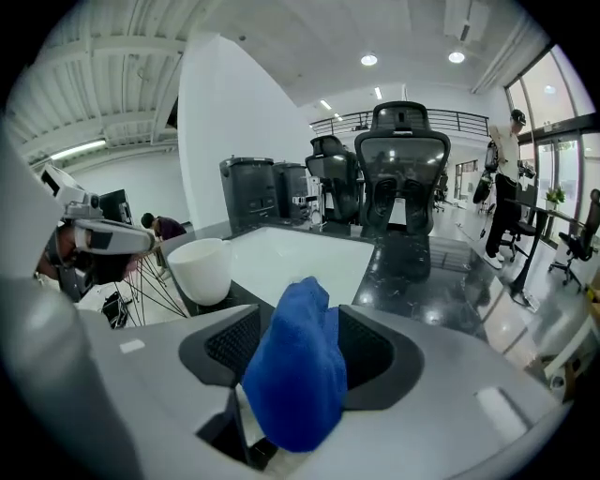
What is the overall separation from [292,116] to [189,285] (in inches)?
141.61

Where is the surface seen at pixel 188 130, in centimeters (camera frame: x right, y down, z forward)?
(-74.5, -72.3, 66.3)

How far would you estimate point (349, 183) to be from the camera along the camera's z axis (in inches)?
45.37

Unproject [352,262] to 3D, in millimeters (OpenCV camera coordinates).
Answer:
(120, 55, 310)

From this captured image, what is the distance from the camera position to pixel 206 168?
84.4 centimetres

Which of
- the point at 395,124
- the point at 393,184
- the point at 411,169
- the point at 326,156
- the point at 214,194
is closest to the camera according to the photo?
the point at 395,124

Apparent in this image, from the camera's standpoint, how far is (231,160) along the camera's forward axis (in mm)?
1149

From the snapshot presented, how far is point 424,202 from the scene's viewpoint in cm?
66.4

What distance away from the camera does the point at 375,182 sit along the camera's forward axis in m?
0.770

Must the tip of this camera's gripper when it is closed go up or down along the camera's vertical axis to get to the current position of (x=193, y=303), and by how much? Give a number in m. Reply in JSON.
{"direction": "down", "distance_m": 0.048}

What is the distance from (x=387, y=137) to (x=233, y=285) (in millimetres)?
881

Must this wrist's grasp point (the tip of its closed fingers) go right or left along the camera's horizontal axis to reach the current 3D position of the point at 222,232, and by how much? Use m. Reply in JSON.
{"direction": "left", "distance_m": 0.313}

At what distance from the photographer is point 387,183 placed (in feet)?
2.391

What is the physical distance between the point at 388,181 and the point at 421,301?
0.793 metres

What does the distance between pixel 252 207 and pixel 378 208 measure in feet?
3.734

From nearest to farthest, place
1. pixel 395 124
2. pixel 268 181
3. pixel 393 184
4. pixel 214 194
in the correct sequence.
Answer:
pixel 395 124 → pixel 393 184 → pixel 214 194 → pixel 268 181

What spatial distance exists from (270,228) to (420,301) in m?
0.532

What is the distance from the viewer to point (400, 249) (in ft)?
0.975

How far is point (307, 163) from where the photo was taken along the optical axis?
50.44 inches

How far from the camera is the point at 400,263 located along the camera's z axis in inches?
9.60

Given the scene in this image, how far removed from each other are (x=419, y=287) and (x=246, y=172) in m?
1.492

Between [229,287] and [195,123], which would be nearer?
[229,287]

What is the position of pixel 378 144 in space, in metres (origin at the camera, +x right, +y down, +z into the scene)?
(0.417, -0.496, 0.613)

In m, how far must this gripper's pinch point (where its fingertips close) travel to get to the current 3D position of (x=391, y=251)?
0.291

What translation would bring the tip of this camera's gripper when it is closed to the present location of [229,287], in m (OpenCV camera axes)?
(-0.100, 0.022, 0.089)

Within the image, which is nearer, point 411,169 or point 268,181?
point 411,169
